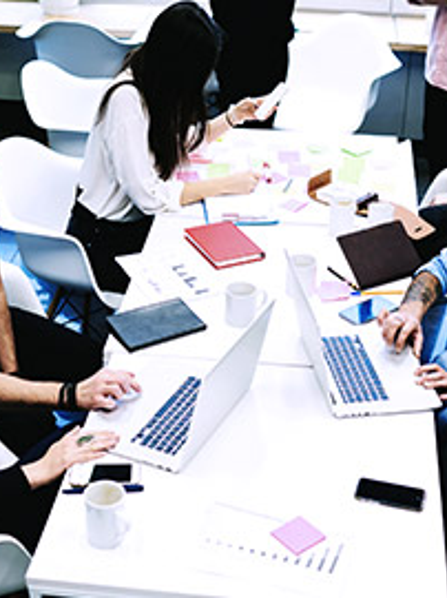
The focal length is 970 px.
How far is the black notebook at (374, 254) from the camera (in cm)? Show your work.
Edge pixels: (347, 265), (414, 242)
True size across the view: about 21.8 cm
Size in pixels = sqrt((414 - 347)^2 + (265 - 242)^2) = 71 px
Distance from the camera = focal length * true size / size in pixels = 970 * 21.8 / 71 = 297.8 cm
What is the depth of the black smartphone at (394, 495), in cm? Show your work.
Edge pixels: (355, 488), (424, 501)
True size across the view: about 14.9 cm
Size in pixels = sqrt((424 - 355)^2 + (501 - 488)^2) = 70 px
Distance from the camera = focal length * true size / size in pixels = 970 * 14.9 / 70 = 206.5 cm
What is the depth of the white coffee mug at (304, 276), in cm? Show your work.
Edge pixels: (306, 252), (306, 295)
True size across the view: about 12.2 cm
Size in pixels = 295 - 252 = 43 px
Distance from the camera = focal length * true size / size in pixels = 970 * 12.2 / 43 = 275.2 cm
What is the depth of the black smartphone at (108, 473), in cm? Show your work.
Edge pixels: (90, 472), (132, 473)
True size across the view: about 9.0 cm
Size in pixels = sqrt((132 - 90)^2 + (473 - 472)^2) = 42 px
Distance from the camera = focal length * true size / size in pixels = 970 * 9.0 / 42 = 207.9 cm
